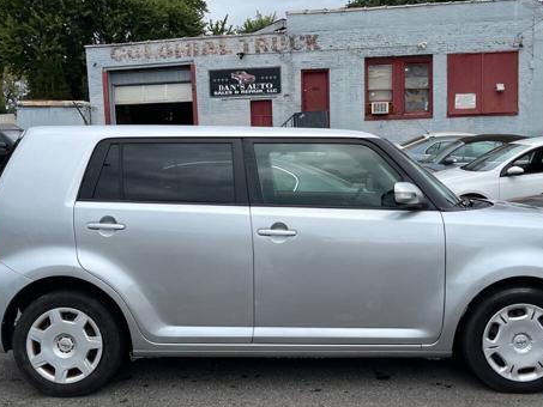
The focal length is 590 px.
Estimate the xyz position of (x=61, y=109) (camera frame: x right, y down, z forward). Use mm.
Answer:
(-7925, -3568, 22616)

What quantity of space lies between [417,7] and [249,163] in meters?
17.3

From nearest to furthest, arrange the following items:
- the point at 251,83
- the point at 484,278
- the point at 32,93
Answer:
the point at 484,278, the point at 251,83, the point at 32,93

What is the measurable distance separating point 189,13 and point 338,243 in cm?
3723

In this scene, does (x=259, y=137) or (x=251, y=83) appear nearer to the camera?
(x=259, y=137)

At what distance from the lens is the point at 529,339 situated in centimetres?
365

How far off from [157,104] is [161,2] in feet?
48.9

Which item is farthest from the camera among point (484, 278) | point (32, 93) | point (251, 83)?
point (32, 93)

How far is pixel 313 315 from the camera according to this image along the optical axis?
368 centimetres

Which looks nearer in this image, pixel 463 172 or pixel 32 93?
pixel 463 172

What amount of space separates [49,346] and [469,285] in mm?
2628

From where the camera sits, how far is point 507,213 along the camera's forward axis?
379 centimetres

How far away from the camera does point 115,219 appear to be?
3711 millimetres

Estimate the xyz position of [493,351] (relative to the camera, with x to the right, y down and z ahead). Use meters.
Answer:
(1.38, 0.92, 3.67)

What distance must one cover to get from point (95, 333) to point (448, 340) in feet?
7.25

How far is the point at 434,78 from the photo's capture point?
64.3 ft

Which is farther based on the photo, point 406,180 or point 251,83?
point 251,83

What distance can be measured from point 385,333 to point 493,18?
17.9 m

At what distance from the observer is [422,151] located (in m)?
13.5

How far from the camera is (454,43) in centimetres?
1926

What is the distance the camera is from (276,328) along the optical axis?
3711 mm

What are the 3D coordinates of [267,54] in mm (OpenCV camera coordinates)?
(-121, -5137, 20263)

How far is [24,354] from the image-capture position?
3775 mm
